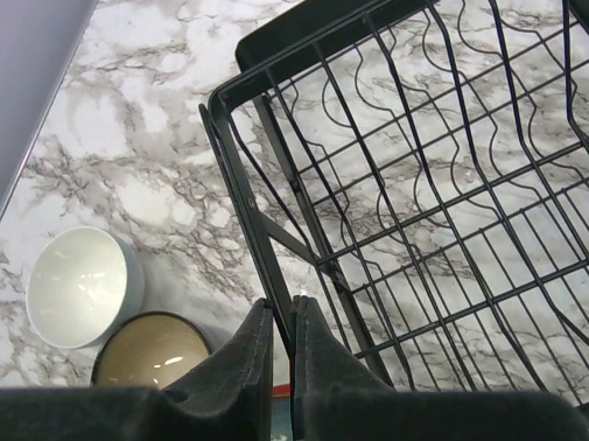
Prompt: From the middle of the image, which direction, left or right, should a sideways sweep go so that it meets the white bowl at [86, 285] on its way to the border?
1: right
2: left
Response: 2

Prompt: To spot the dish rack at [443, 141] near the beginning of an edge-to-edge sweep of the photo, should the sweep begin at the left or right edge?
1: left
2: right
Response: 2

